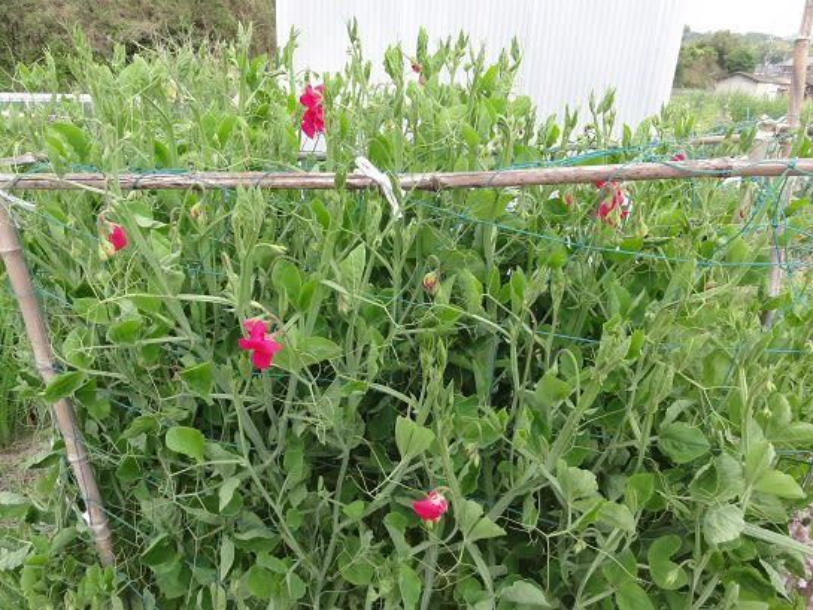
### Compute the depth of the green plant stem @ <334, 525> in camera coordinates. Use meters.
1.40m

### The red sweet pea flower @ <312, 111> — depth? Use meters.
1.42m

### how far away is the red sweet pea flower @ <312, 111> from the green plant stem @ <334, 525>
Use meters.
0.55m

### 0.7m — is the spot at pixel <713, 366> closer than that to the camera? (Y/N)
N

